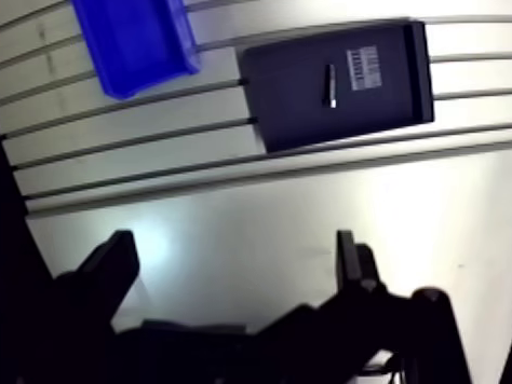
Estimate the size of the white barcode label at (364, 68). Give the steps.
Physical span ≈ 5.1 cm
Opposite edges: (361, 47), (367, 89)
Span in the image = sqrt((367 - 361)^2 + (89 - 47)^2) = 42 px
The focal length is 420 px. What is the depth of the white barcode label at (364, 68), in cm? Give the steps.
Depth = focal length * physical span / span in the image = 420 * 5.1 / 42 = 51.0 cm
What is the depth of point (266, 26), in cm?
45.1
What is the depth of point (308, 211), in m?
0.555
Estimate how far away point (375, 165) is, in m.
0.533
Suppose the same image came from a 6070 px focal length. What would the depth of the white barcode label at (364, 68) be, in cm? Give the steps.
Depth = focal length * physical span / span in the image = 6070 * 5.1 / 42 = 737.1 cm
